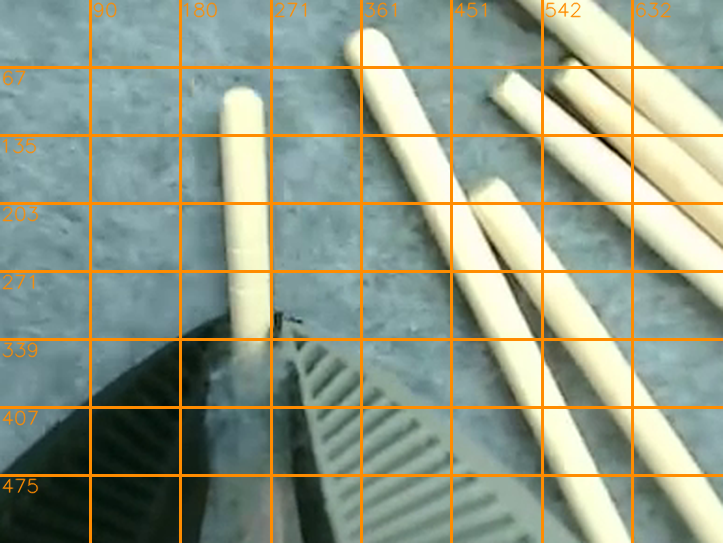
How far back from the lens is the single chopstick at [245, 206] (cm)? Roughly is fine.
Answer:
12
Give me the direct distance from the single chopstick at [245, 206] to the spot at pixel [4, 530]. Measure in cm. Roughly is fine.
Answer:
5
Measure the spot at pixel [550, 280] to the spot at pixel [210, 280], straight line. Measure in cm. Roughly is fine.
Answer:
5
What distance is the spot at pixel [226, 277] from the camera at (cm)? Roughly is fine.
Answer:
12
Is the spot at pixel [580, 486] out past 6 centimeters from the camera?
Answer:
yes
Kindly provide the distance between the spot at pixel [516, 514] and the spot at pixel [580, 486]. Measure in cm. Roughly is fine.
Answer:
4
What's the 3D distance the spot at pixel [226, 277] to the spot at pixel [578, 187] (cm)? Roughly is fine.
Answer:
5
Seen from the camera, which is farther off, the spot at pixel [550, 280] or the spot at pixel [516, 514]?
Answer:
spot at pixel [550, 280]
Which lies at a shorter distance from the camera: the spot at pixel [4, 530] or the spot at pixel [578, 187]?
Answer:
spot at pixel [4, 530]
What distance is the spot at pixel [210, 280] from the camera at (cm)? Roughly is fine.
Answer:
12
